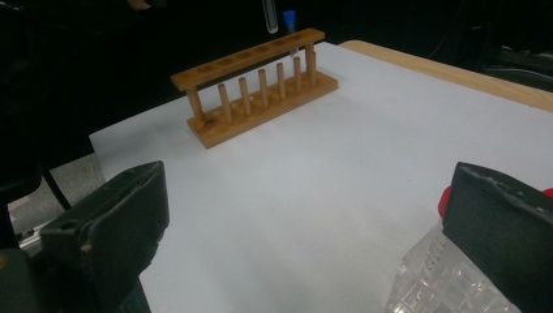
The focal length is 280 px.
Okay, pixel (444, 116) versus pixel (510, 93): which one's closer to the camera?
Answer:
Pixel (444, 116).
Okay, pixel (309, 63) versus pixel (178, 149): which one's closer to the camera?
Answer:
Pixel (178, 149).
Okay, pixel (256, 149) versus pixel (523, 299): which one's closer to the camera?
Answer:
Pixel (523, 299).
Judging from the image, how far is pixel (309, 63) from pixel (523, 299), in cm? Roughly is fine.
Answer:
43cm.
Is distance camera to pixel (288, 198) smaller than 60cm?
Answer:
Yes.
